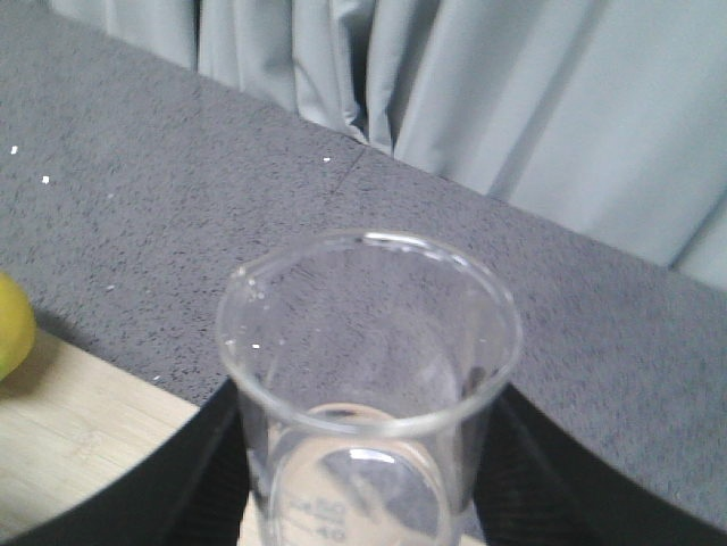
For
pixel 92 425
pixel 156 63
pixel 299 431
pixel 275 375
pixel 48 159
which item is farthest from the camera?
pixel 156 63

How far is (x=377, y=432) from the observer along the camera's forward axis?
7.5cm

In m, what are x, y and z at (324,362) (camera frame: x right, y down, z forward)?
(-0.010, 0.022, 0.123)

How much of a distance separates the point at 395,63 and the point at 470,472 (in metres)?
0.435

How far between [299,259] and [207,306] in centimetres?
32.1

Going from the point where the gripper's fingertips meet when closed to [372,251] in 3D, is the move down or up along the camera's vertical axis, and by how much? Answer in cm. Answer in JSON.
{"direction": "up", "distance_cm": 3.4}

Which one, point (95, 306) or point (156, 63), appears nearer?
point (95, 306)

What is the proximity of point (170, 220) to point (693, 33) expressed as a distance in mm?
424

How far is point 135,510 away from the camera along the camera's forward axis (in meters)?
0.069

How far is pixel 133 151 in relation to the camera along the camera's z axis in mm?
497

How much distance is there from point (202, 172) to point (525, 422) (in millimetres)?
457

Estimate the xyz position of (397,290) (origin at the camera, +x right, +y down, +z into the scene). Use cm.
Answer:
(0.6, 0.6, 11.2)

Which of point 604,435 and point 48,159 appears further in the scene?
point 48,159

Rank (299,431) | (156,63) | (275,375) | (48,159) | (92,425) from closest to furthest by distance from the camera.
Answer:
1. (299,431)
2. (275,375)
3. (92,425)
4. (48,159)
5. (156,63)

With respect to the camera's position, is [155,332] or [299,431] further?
[155,332]

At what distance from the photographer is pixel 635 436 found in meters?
0.411

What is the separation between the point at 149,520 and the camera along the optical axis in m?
0.067

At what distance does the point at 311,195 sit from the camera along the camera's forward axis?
0.510m

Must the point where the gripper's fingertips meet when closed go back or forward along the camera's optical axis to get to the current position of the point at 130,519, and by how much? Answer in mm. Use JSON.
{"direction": "back", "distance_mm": 50}

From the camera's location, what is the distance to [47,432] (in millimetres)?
309

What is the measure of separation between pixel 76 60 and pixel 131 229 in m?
0.241

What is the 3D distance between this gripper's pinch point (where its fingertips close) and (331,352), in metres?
0.016

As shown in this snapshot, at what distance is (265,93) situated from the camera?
577 mm

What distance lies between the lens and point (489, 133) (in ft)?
1.767

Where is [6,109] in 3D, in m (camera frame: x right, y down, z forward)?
(-0.321, -0.134, 0.498)

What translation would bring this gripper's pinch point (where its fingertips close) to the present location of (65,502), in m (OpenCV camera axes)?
(-0.157, 0.092, 0.172)

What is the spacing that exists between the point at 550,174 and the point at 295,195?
9.78 inches
